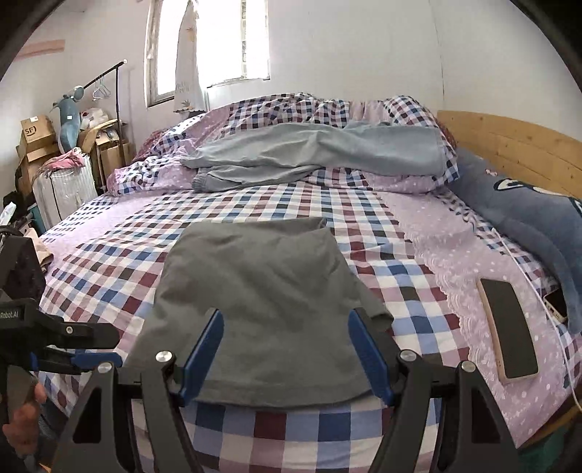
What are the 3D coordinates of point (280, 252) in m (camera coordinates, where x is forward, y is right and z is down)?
(0.280, -0.009, -0.001)

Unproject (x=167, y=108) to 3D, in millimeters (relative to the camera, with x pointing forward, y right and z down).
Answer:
(1188, -860, -1034)

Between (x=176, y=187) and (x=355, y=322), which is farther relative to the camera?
(x=176, y=187)

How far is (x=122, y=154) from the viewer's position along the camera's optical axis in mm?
1192

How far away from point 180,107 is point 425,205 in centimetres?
137.7

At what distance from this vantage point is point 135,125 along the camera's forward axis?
4.067 feet

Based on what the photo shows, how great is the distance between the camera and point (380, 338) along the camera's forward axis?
85 millimetres

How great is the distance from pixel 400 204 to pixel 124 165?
1.740 m

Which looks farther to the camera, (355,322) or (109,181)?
(109,181)

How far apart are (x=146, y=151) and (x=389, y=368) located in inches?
54.52

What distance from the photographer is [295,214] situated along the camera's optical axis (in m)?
0.464

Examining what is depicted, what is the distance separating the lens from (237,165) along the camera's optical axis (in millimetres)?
708

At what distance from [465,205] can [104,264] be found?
98.5 cm

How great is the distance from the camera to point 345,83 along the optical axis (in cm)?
103.7

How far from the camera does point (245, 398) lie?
0.141m

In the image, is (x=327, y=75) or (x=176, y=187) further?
(x=327, y=75)

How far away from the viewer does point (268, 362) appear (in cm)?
17.1
